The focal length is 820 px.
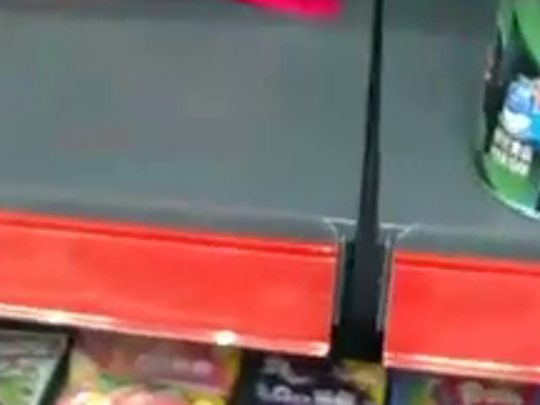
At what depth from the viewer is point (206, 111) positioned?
0.33 metres

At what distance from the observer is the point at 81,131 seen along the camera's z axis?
0.32m

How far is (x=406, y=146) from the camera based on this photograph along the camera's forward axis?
316 mm

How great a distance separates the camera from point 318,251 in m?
0.27

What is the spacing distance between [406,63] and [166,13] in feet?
0.39

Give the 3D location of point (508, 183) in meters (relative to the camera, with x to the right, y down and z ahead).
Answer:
(0.079, -0.006, 0.284)

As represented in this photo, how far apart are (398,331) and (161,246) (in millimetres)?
85

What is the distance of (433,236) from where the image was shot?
0.28 m

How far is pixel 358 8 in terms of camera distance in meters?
0.40

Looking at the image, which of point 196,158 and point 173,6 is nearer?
point 196,158

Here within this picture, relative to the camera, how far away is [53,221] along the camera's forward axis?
287 mm

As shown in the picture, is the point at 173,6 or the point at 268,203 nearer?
the point at 268,203

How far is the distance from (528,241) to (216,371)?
1.540ft

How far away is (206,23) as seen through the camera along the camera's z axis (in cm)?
39.0

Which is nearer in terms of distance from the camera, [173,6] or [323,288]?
[323,288]

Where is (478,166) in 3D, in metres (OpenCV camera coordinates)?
(0.073, -0.013, 0.300)

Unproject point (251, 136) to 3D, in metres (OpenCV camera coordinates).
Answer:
(-0.008, -0.025, 0.320)

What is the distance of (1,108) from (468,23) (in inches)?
8.51

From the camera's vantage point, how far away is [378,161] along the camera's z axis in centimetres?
31.3

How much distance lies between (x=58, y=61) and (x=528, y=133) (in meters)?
0.21

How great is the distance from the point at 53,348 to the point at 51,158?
0.46 m
